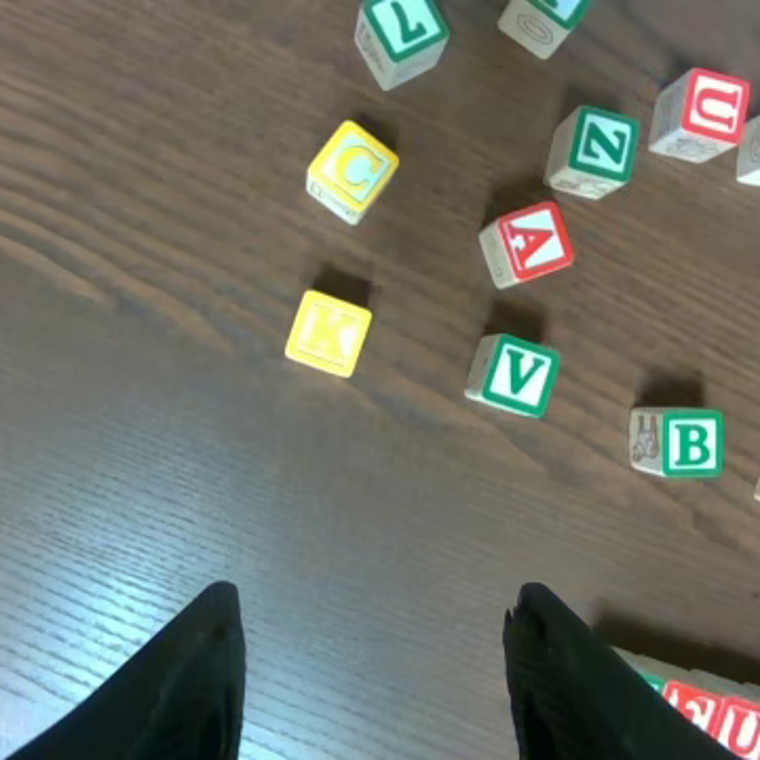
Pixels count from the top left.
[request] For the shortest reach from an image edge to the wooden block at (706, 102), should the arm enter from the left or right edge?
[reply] right
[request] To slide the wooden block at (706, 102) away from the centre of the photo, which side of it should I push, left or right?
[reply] left
